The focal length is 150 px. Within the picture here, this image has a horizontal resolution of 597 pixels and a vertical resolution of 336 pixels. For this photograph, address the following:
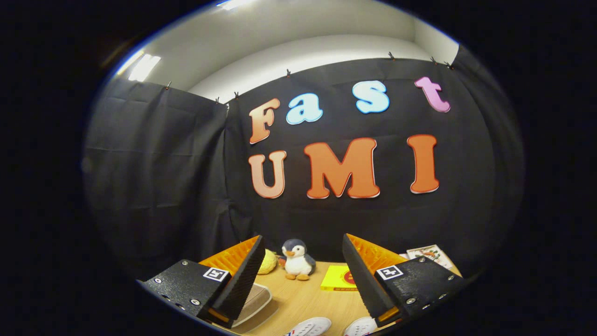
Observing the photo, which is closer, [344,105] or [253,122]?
[344,105]

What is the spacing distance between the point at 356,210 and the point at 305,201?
315 mm

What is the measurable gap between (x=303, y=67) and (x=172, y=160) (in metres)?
1.45

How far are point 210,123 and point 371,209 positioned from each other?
5.196ft

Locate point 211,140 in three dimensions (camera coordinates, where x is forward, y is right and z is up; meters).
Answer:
(1.228, -0.859, 0.360)

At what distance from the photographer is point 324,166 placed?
87.9cm

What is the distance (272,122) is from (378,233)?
112.5 cm

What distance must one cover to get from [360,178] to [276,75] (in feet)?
4.47

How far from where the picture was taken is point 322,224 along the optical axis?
866 mm

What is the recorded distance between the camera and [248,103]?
1270 mm

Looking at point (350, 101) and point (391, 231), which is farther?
point (350, 101)

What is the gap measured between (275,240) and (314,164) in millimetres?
706

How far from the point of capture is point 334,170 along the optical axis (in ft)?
2.79

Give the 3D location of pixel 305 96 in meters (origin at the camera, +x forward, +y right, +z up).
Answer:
(0.964, 0.018, 0.636)

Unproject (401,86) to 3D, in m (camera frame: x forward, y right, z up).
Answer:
(0.651, 0.615, 0.632)

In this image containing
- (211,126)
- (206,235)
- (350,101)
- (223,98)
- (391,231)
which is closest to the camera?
(391,231)

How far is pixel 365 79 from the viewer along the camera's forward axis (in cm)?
75.8

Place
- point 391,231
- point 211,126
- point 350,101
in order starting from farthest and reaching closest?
point 211,126, point 350,101, point 391,231

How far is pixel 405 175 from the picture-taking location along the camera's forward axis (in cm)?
66.9

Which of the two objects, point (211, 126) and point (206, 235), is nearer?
point (206, 235)

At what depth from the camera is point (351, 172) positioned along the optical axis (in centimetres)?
80.2

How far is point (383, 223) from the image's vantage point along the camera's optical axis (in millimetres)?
703

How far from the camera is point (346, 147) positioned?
82.3cm
